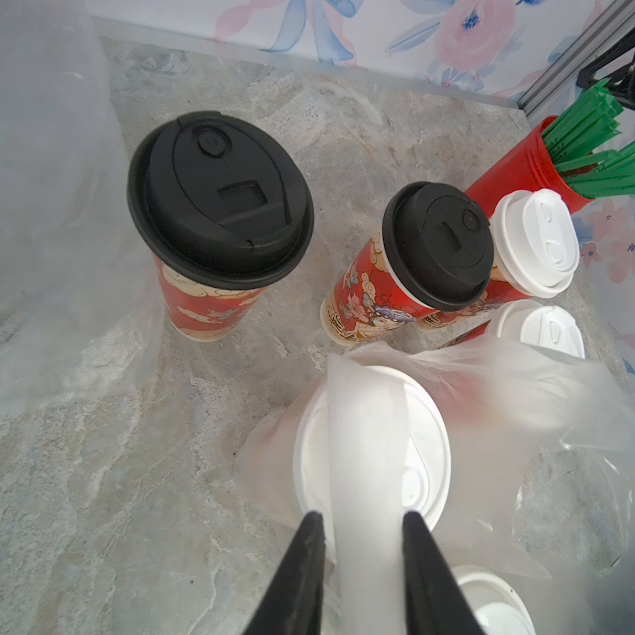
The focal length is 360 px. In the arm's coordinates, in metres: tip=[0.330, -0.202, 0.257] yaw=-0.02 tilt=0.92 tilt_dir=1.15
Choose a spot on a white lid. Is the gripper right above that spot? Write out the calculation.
White lid: at (494, 602)
Where the gripper would land: (237, 483)
Error right in the picture ≈ 0.107 m
Error up in the picture ≈ -0.049 m
Picture right, in the arm's axes = (cos(yaw), sin(yaw)) = (cos(-0.02), sin(-0.02)) = (1.000, -0.020)
Picture up, in the arm's axes = (-sin(yaw), cos(yaw)) = (0.020, 1.000)
Move = error right · picture right + error up · picture up = 0.107 · (1.000, -0.020) + (-0.049) · (0.020, 1.000) = (0.106, -0.051) m
New position = tip + move = (0.330, -0.202) + (0.106, -0.051) = (0.436, -0.253) m
Distance to move = √(0.106² + (-0.051)²) = 0.118 m
Lined up (within 0.02 m)? 0.118 ≥ 0.02, so no
